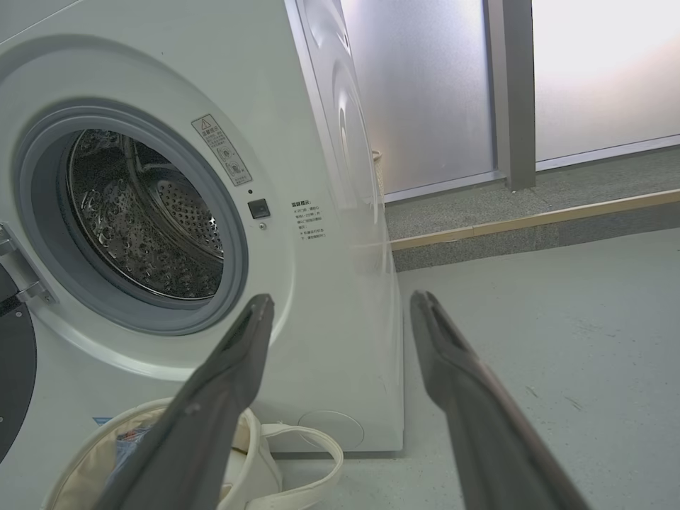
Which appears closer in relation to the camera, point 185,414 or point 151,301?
point 185,414

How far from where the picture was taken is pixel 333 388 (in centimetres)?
51.4

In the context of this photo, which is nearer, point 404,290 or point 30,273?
point 30,273

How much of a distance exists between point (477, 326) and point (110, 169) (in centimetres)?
88.0

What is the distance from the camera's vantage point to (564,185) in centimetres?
113.2

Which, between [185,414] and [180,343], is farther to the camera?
[180,343]

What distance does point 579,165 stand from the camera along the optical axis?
1.212 metres

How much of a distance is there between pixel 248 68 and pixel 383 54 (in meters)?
1.008

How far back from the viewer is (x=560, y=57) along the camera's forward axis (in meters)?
1.106

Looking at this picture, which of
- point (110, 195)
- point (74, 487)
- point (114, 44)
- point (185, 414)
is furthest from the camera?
point (110, 195)

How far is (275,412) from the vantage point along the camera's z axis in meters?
0.561

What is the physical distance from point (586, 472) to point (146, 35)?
2.558ft

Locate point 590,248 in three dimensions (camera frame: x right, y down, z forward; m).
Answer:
(0.723, -0.019, 0.993)

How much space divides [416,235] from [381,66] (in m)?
0.600

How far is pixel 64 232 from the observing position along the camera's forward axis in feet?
1.705

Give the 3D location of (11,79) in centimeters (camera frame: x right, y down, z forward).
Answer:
(-37.3, -19.9, 37.7)

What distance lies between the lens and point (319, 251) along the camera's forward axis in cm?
40.8

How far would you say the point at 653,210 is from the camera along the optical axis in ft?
3.118

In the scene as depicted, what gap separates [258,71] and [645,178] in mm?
1222

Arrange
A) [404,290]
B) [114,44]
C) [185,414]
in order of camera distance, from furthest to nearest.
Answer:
[404,290] > [114,44] > [185,414]

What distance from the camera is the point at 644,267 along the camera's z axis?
0.861 meters

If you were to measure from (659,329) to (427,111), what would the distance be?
928mm

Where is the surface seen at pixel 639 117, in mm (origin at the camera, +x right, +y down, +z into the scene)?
(1046, -480, 1175)
